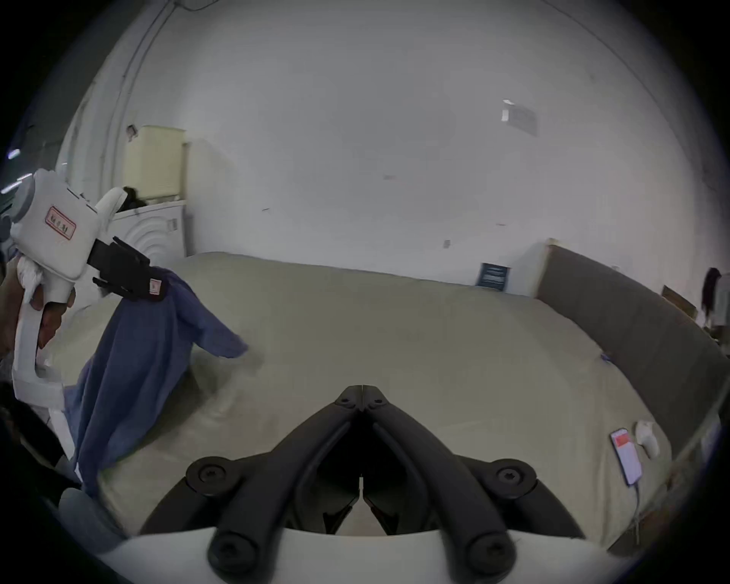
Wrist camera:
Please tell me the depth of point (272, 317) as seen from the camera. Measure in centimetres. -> 57.8 cm
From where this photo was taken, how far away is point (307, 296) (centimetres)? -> 73.7 cm
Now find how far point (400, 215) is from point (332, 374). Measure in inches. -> 33.1 in
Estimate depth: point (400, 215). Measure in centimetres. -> 100.4 cm
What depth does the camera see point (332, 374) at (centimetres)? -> 40.8 cm
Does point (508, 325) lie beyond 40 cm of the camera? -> Yes
